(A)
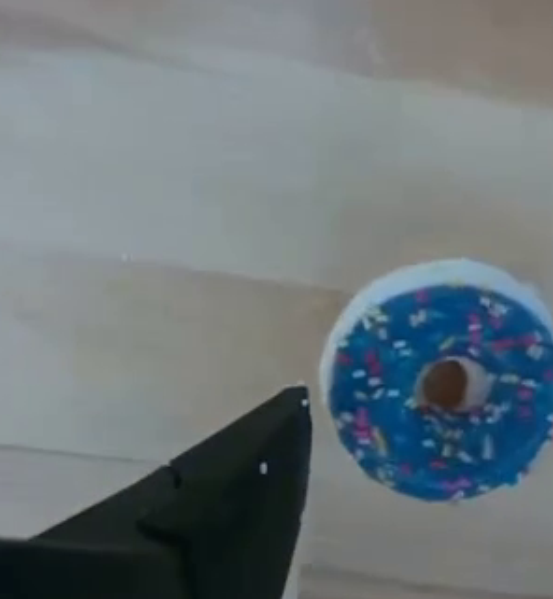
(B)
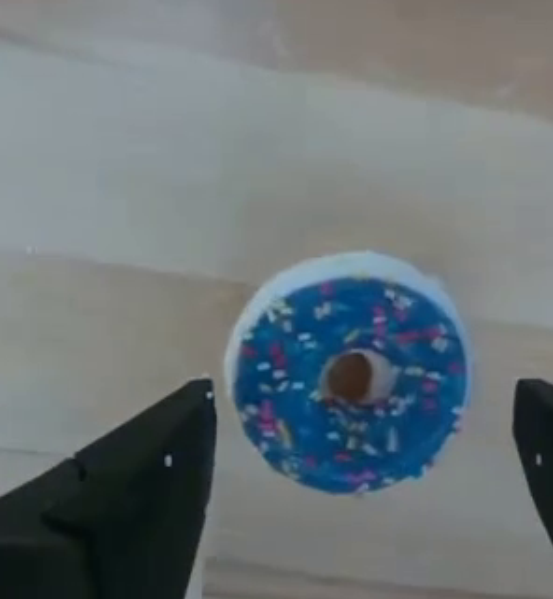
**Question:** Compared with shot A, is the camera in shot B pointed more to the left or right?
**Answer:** right

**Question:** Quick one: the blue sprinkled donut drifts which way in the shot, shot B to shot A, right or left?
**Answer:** right

